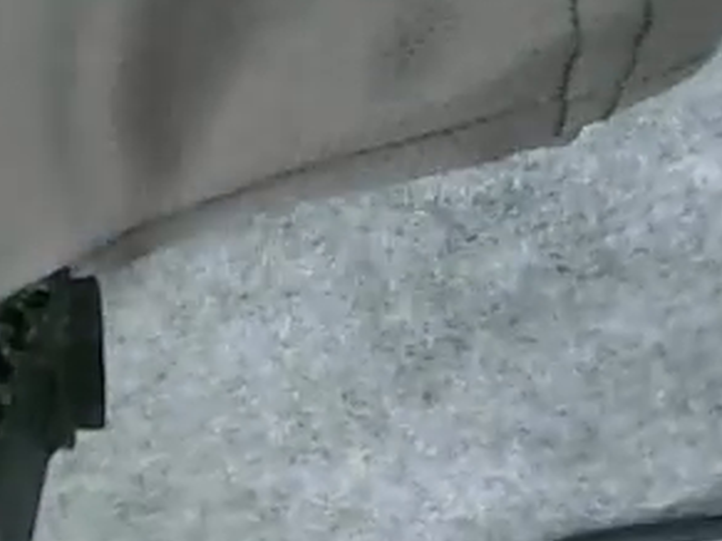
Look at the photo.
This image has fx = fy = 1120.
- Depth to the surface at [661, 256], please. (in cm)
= 15.9
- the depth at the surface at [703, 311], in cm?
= 16.2
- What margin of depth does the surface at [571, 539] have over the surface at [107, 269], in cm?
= 2.9
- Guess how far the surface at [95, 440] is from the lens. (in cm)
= 17.5
